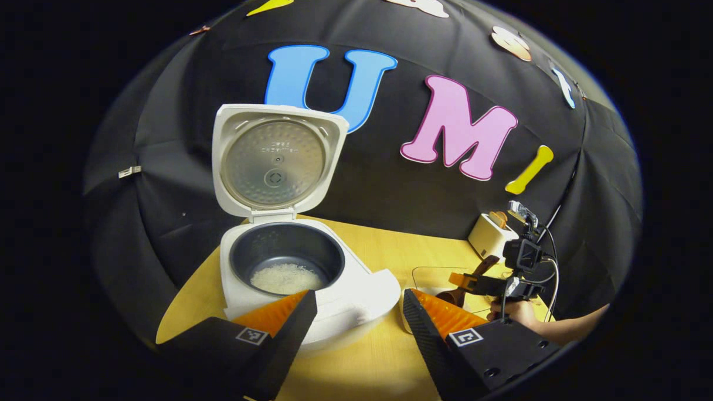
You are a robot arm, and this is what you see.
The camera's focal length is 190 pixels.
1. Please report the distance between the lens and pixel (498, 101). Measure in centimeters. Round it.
37 cm
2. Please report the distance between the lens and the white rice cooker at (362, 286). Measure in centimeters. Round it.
21 cm
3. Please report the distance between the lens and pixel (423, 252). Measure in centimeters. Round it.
63 cm
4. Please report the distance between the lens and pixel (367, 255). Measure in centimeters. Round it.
56 cm
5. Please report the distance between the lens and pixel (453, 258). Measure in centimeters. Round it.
62 cm
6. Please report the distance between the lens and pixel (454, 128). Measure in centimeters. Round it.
44 cm
